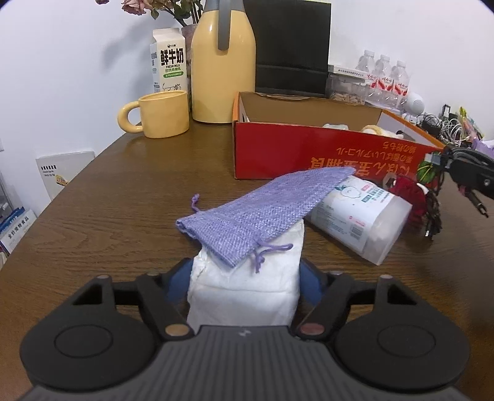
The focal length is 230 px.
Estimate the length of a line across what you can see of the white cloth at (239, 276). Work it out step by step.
Actual size ≈ 6.3 cm
Endpoints: (190, 280), (298, 272)
Size in pixels = √((298 − 190)² + (280 − 272)²) = 108 px
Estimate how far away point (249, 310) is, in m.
0.12
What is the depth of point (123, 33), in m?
0.51
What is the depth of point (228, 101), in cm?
42.8
